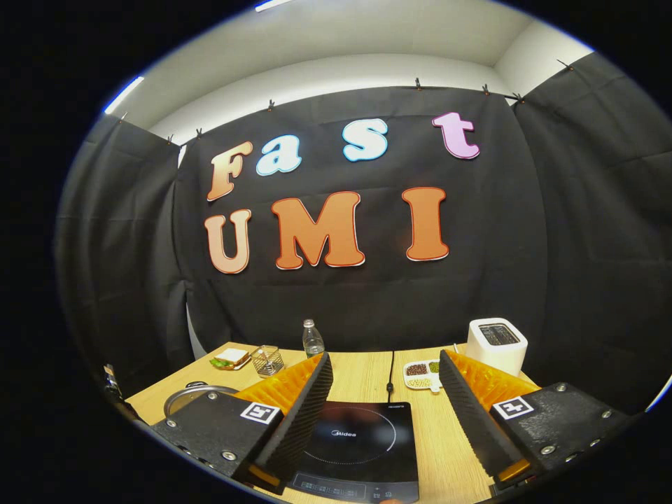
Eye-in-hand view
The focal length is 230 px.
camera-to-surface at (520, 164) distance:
64 cm.
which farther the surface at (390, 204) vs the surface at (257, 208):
The surface at (257, 208).
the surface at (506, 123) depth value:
64 cm.
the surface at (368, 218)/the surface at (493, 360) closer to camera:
The surface at (493, 360).
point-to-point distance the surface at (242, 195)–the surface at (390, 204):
64 cm.
